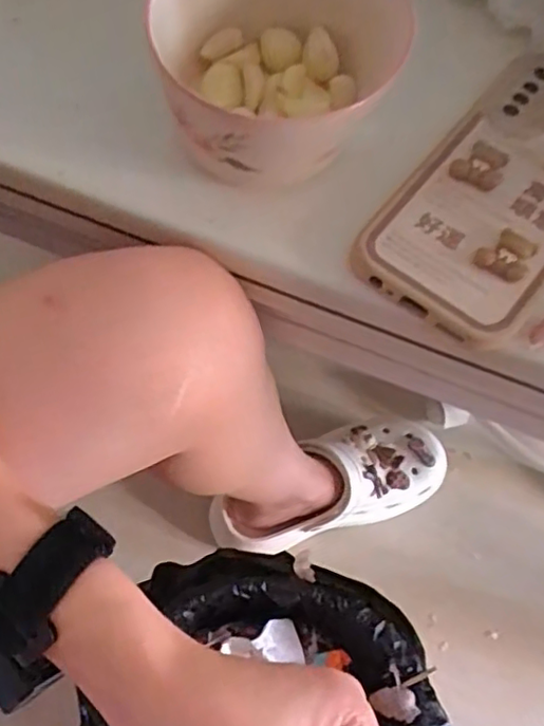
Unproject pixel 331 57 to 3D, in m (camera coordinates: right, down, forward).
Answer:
(0.025, -0.147, 0.336)

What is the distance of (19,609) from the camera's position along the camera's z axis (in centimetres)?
22.4

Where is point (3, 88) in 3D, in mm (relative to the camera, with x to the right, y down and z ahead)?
(-169, -171, 394)

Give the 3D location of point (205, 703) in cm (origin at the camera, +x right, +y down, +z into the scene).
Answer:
(-2.3, 11.4, 20.7)

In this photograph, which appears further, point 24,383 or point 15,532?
point 24,383

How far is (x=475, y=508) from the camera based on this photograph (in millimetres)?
777

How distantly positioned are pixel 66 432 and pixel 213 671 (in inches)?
4.90

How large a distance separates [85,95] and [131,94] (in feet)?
0.09

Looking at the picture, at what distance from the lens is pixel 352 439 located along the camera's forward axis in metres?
0.70

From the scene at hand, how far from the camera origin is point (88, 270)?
0.29 m

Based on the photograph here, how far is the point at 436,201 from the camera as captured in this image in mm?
323

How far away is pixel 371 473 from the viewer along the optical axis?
0.68 meters

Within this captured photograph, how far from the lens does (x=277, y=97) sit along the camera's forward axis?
31.8 centimetres

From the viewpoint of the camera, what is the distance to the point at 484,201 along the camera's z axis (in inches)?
12.77

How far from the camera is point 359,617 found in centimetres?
46.4

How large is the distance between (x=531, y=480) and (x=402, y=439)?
0.657 ft

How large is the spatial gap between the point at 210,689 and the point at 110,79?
33.8 centimetres

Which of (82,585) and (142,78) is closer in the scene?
(82,585)

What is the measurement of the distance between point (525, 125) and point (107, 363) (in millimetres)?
235

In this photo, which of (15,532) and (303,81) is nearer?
(15,532)

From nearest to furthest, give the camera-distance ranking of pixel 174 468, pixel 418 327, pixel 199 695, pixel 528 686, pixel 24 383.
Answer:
pixel 199 695, pixel 24 383, pixel 418 327, pixel 174 468, pixel 528 686

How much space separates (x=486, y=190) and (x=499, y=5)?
130mm

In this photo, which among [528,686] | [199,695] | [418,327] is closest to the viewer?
[199,695]
